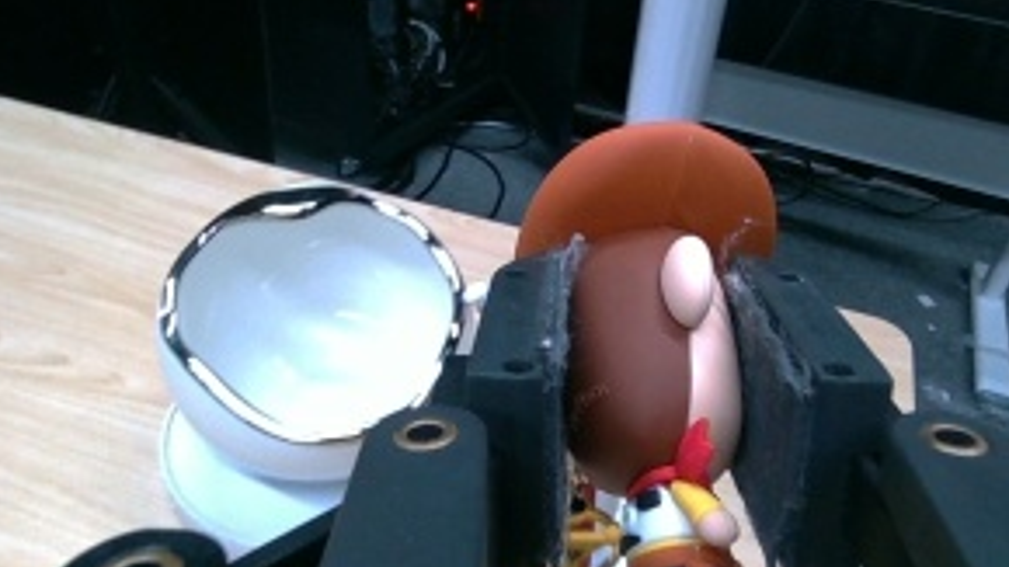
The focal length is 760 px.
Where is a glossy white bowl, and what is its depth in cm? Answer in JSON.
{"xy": [311, 300], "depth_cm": 38.5}
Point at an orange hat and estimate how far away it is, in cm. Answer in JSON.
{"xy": [652, 175], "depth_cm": 10.1}
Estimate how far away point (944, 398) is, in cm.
136.1
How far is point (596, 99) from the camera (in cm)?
214.8
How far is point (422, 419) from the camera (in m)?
0.073
